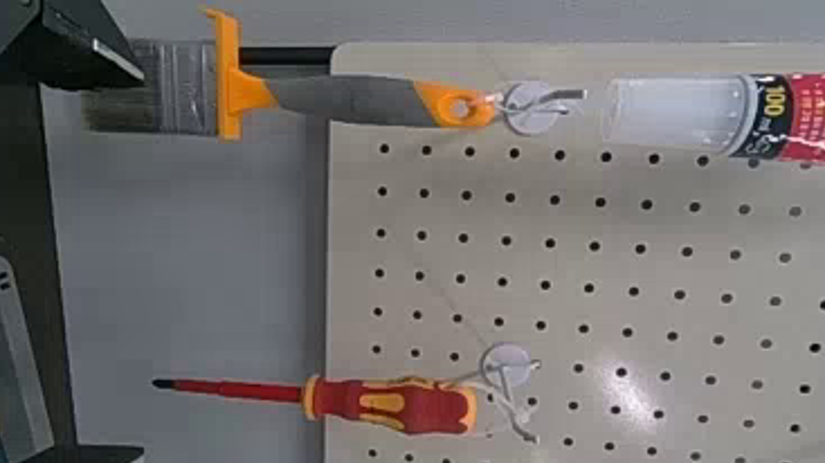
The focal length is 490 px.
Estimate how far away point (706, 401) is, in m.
0.33
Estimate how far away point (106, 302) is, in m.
0.43
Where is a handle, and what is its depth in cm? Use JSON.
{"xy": [414, 405], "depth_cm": 26.8}
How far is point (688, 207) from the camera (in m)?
0.31
